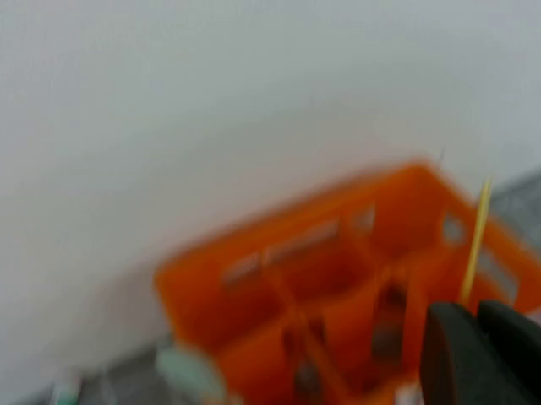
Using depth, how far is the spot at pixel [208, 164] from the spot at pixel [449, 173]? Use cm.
Around 22.2 cm.
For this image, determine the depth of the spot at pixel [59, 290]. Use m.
Estimated at 0.347 m.
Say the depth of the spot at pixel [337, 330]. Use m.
The camera is 0.354 m from the spot at pixel [337, 330].
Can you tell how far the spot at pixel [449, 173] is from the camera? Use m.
It's roughly 0.432 m from the lens.
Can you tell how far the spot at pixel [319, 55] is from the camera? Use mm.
I'd estimate 291 mm.
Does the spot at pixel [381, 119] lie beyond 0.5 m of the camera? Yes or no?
no
